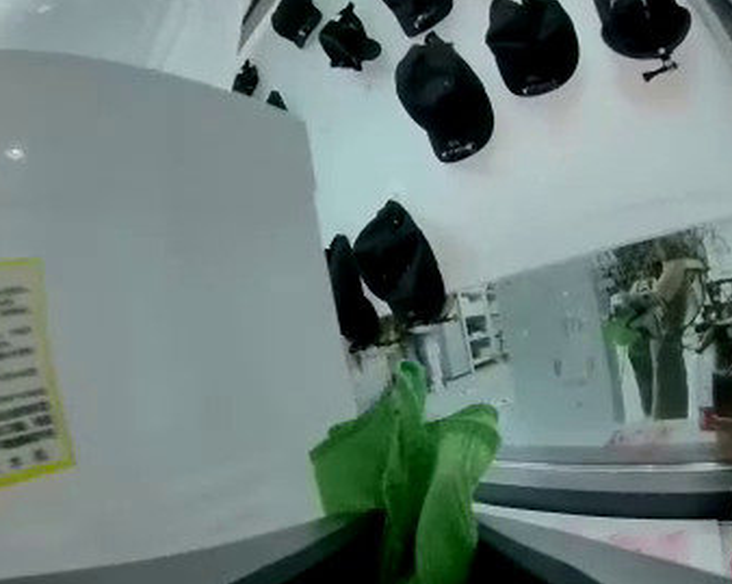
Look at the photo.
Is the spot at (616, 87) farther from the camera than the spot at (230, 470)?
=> yes
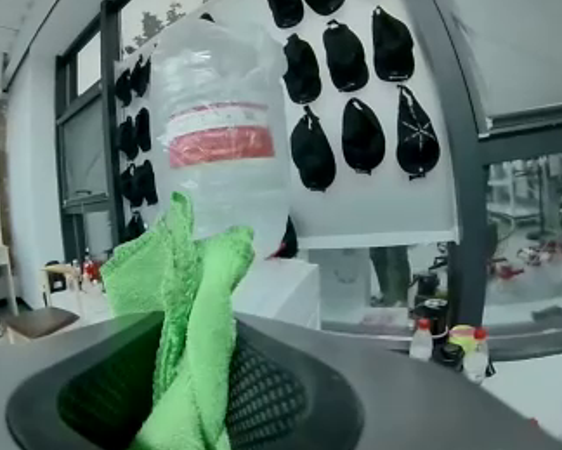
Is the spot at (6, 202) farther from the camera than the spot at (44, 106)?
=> yes
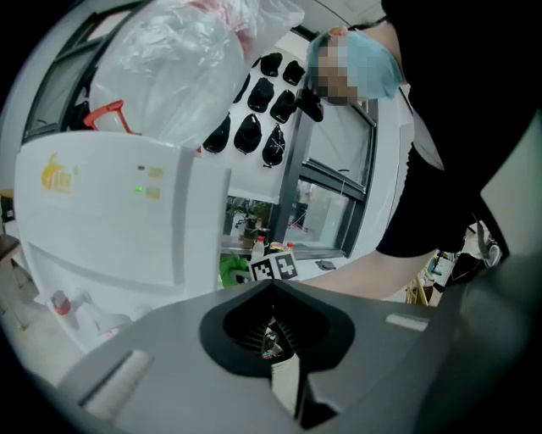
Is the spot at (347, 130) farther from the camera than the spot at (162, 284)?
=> yes
